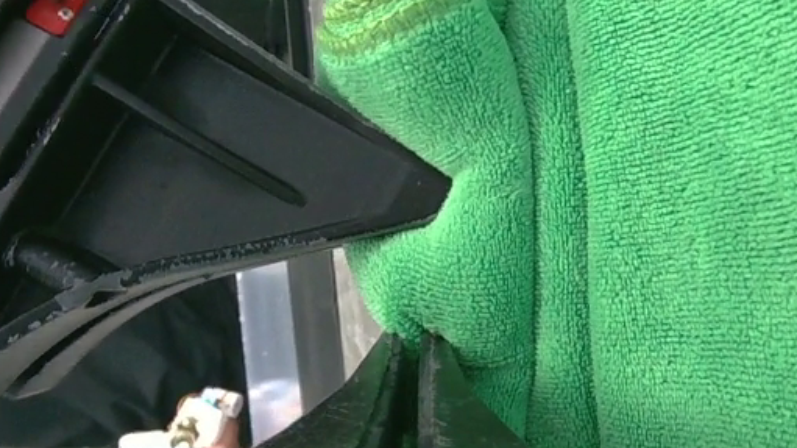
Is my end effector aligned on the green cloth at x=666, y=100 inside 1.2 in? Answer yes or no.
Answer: No
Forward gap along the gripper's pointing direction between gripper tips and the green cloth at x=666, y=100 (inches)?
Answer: 0.5 in
